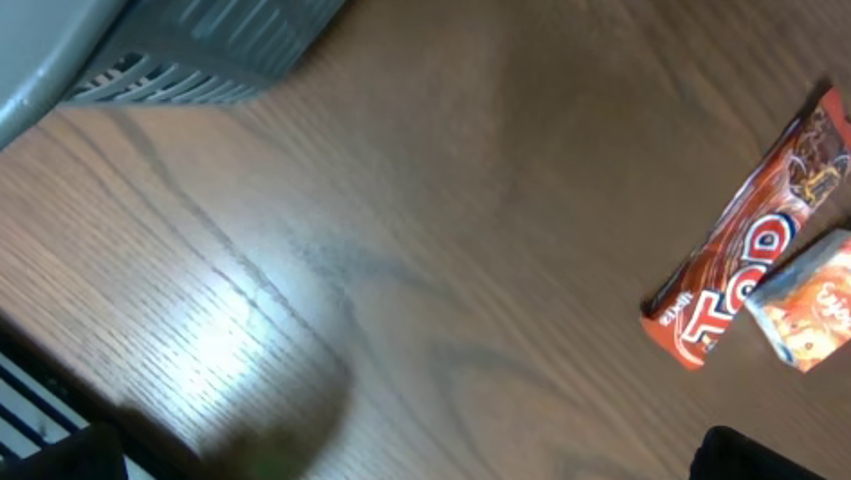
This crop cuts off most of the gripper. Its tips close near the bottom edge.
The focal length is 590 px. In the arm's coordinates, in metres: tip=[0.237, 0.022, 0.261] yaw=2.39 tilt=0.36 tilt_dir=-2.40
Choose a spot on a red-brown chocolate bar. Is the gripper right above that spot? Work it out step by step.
Red-brown chocolate bar: at (817, 152)
Where the gripper would land: (393, 263)
Error right in the image: about 0.245 m
Error up in the image: about 0.069 m
Image right, in the arm's axes = (cos(yaw), sin(yaw)) = (cos(2.39), sin(2.39)) = (-0.731, 0.683)
Image up, in the arm's axes = (-sin(yaw), cos(yaw)) = (-0.683, -0.731)
Move = error right * image right + error up * image up = 0.245 * (-0.731, 0.683) + 0.069 * (-0.683, -0.731) = (-0.226, 0.117) m
New position = tip + move = (0.237, 0.022) + (-0.226, 0.117) = (0.011, 0.139) m
Distance to move = sqrt((-0.226)^2 + 0.117^2) = 0.254 m
Lined up (within 0.02 m)? 0.254 >= 0.02, so no
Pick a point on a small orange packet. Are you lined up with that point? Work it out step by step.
Small orange packet: at (828, 295)
Where the gripper would land: (393, 263)
Error right in the image: about 0.249 m
Error up in the image: about -0.013 m
Image right, in the arm's axes = (cos(yaw), sin(yaw)) = (cos(2.39), sin(2.39)) = (-0.731, 0.683)
Image up, in the arm's axes = (-sin(yaw), cos(yaw)) = (-0.683, -0.731)
Move = error right * image right + error up * image up = 0.249 * (-0.731, 0.683) + (-0.013) * (-0.683, -0.731) = (-0.173, 0.180) m
New position = tip + move = (0.237, 0.022) + (-0.173, 0.180) = (0.064, 0.202) m
Distance to move = sqrt((-0.173)^2 + 0.180^2) = 0.250 m
Lined up (within 0.02 m)? 0.250 >= 0.02, so no
